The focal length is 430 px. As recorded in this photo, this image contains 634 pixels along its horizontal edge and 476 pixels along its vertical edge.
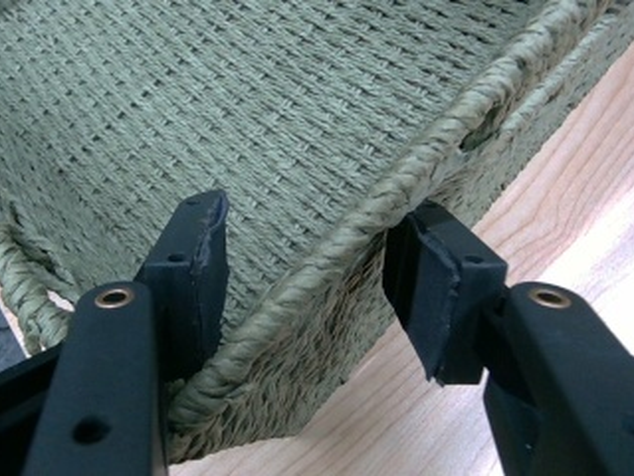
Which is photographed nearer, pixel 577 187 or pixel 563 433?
pixel 563 433

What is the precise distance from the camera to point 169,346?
0.261ft

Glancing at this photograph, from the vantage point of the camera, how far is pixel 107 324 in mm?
66

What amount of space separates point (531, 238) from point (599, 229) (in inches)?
1.08

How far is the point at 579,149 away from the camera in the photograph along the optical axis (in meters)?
0.209

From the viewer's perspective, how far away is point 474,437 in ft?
0.545

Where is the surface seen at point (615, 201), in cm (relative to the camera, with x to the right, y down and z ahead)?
(12.8, -1.6, 19.7)

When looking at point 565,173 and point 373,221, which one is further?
point 565,173

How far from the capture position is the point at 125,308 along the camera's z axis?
0.230 ft

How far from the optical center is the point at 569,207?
0.198 meters

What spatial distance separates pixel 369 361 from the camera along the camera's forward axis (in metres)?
0.180

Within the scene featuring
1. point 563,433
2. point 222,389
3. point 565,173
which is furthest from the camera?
point 565,173

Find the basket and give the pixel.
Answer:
(256,119)

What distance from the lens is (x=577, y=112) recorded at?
217 millimetres

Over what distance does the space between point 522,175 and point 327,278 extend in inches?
5.99

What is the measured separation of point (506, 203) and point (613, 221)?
4.2 centimetres

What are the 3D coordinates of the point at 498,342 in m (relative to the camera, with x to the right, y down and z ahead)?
(0.031, 0.018, 0.077)

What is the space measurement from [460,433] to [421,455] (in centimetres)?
1.7
